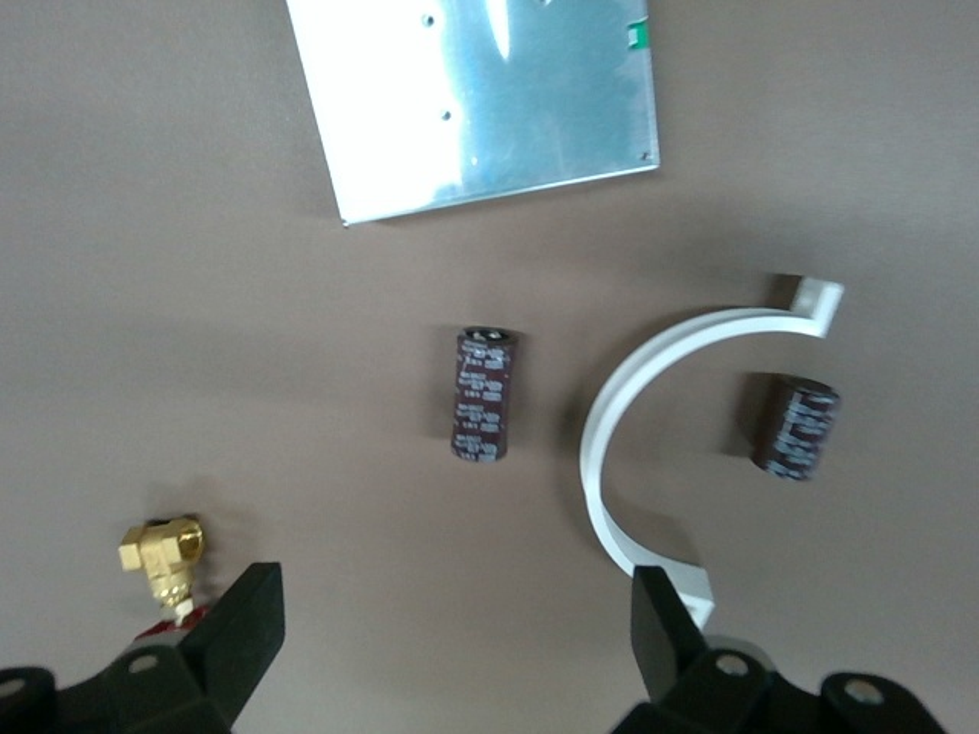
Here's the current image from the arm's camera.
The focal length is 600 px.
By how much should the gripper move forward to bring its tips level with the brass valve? About 151 mm.
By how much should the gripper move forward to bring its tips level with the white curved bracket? About 114 mm.
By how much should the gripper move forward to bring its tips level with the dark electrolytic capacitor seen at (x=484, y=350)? About 115 mm.
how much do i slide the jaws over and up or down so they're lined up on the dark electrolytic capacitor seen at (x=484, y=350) Right 5 mm and up 63 mm.
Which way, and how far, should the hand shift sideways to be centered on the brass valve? Left 171 mm.
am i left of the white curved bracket Yes.
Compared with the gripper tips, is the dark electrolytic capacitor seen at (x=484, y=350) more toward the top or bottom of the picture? Top.
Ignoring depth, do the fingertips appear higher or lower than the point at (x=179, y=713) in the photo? Higher.
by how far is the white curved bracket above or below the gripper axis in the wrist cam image Up 80 mm.
